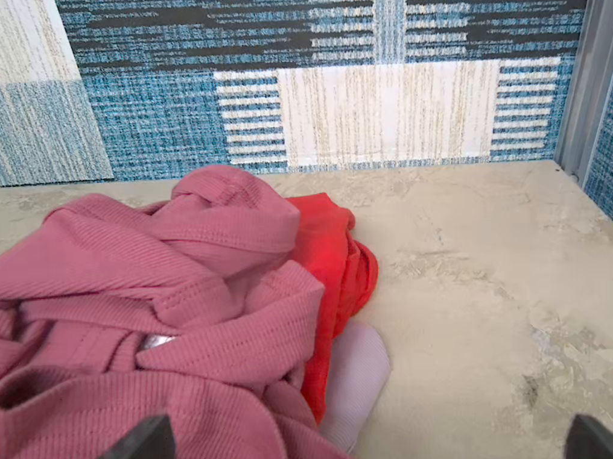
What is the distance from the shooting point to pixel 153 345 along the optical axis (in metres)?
0.165

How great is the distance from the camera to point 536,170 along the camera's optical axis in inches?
17.02

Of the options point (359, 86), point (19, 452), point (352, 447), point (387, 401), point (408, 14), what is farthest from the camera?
point (359, 86)

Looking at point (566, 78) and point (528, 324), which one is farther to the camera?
point (566, 78)

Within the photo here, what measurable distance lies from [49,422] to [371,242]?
26.0 centimetres

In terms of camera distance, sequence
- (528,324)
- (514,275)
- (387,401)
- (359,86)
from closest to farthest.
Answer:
(387,401), (528,324), (514,275), (359,86)

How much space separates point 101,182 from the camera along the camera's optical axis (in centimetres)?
54.2

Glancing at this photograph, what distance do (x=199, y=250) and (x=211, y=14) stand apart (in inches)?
13.01

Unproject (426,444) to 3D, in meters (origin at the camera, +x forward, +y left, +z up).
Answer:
(0.213, -0.065, -0.107)

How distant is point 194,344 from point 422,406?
5.50 inches

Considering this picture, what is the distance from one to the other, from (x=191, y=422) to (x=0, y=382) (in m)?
0.067

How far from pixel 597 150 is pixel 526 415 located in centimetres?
36.6

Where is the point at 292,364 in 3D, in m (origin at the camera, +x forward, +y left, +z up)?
(0.168, 0.004, -0.050)

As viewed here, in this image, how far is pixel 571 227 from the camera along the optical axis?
1.119 feet

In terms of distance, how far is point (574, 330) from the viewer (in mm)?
255

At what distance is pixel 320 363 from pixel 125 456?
0.125m

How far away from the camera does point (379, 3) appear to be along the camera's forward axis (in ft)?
1.359

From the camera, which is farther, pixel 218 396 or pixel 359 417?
pixel 359 417

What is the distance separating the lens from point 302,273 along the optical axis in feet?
0.662

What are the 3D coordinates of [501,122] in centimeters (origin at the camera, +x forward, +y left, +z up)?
(46.4, -24.0, 12.3)

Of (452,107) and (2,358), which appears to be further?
(452,107)

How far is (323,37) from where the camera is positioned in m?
0.437

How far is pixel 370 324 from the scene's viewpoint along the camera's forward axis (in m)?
0.284
